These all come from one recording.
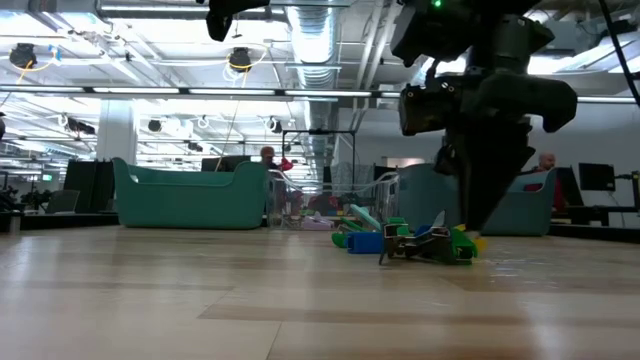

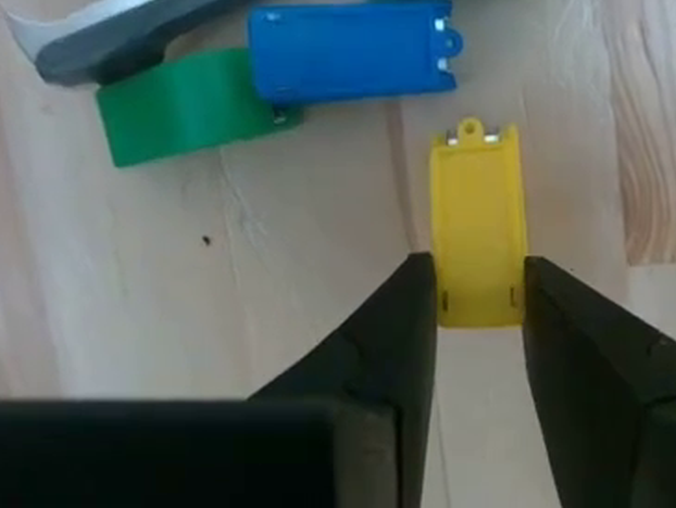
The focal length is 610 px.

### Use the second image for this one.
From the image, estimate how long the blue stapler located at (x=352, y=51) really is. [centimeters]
3.9

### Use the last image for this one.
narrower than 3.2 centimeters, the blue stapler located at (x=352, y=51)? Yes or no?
Yes.

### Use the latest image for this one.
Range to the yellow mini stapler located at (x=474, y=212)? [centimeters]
11.1

